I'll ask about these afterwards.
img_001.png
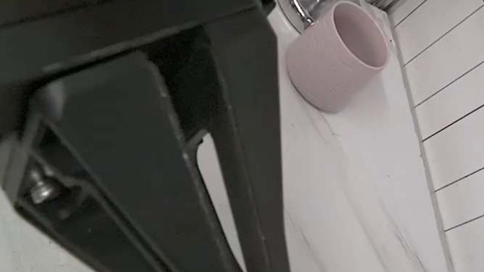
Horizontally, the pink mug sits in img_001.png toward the right.
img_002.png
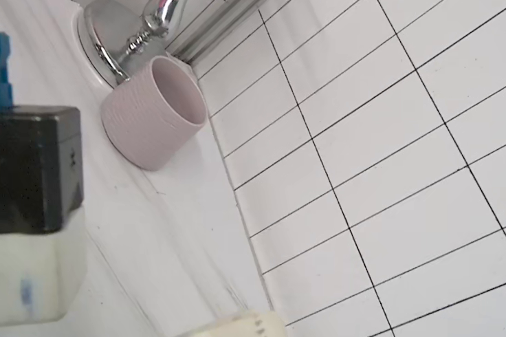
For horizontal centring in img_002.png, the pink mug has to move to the right.
